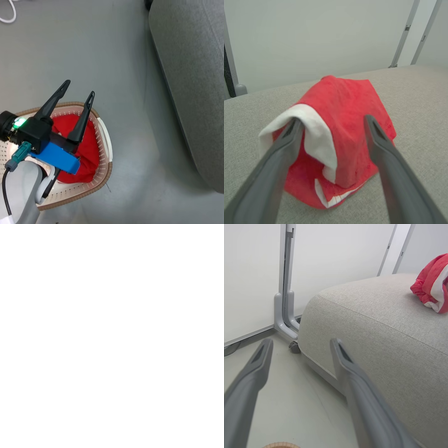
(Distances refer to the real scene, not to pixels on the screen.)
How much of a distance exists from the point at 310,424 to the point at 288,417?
7.0 centimetres

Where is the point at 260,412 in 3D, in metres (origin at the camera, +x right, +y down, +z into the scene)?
(-0.239, 0.247, 0.454)

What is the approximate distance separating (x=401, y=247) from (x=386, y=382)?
134.5 centimetres

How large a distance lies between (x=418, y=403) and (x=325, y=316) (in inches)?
11.81

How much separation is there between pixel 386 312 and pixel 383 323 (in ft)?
0.129

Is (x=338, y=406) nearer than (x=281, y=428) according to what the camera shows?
No

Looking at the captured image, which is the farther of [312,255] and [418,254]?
[418,254]

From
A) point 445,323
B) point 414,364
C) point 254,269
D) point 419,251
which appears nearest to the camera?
point 414,364

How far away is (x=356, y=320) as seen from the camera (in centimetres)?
40.6

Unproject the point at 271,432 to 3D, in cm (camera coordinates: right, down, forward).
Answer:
(-18.4, 28.5, 41.9)

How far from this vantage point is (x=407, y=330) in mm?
367

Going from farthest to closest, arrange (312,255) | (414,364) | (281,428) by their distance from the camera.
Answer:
1. (312,255)
2. (281,428)
3. (414,364)

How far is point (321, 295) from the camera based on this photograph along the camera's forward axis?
487mm

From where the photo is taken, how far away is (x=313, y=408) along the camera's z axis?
1.697 ft

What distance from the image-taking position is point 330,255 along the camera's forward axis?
2.734 feet

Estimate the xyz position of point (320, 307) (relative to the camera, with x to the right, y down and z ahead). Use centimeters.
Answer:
(-4.7, -8.6, 46.3)

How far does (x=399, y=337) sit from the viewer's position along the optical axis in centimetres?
36.3

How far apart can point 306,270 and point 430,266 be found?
0.523 metres

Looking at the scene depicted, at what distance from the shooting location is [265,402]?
484 millimetres

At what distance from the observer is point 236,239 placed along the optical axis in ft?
1.366

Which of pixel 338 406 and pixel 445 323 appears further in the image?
pixel 338 406

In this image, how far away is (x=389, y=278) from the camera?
712mm

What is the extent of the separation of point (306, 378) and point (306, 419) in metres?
0.166
